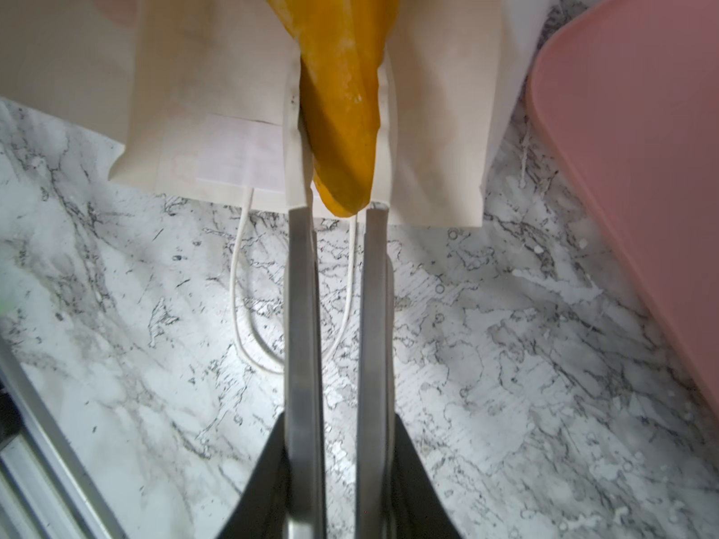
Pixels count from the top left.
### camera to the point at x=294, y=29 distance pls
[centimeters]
10.0

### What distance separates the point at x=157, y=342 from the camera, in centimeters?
19.5

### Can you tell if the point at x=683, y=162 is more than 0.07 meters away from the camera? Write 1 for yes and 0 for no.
1

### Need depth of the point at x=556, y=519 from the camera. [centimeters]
18.0

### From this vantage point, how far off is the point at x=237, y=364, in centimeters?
19.1

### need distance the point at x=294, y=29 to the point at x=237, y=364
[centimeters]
17.1

